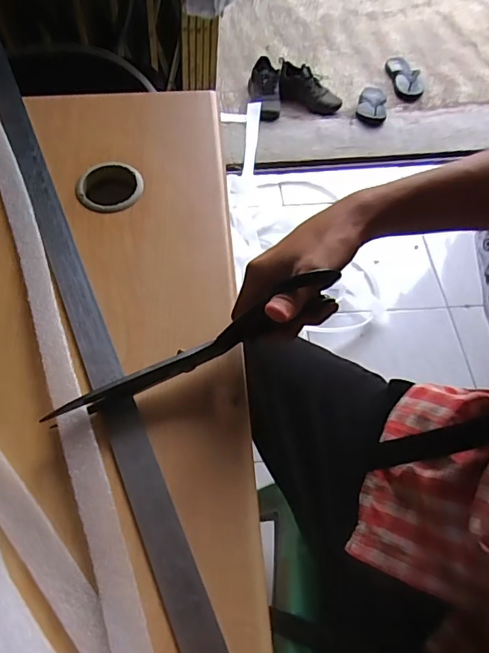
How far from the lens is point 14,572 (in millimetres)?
283

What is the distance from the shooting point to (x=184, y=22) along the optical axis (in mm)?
1076

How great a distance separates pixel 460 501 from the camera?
37.9 centimetres

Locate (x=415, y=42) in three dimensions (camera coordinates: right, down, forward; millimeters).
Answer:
(649, -1106, 2040)

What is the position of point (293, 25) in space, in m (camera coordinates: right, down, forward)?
(0.176, -1.224, 2.067)

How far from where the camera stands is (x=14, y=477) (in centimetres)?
31.9

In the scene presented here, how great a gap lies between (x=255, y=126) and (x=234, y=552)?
155.8cm

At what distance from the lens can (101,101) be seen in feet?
1.758

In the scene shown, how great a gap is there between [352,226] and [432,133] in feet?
5.029

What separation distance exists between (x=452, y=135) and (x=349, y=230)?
156.5 cm

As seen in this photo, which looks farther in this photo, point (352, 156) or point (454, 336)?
point (352, 156)

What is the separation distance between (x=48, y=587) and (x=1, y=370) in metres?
0.174

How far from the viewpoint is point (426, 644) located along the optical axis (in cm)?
36.6

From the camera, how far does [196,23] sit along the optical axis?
3.545 feet

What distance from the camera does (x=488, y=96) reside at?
1.897 m

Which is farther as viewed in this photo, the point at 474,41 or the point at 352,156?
the point at 474,41

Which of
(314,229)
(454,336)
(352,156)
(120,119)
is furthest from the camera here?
(352,156)

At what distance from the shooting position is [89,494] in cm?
31.2

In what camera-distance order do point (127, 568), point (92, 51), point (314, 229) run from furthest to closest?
point (92, 51) > point (314, 229) > point (127, 568)

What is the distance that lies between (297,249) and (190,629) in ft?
0.883

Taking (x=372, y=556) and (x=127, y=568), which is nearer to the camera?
(x=127, y=568)

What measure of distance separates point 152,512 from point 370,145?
1574 millimetres

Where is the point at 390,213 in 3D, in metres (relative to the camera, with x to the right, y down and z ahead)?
(0.104, -0.081, 0.367)
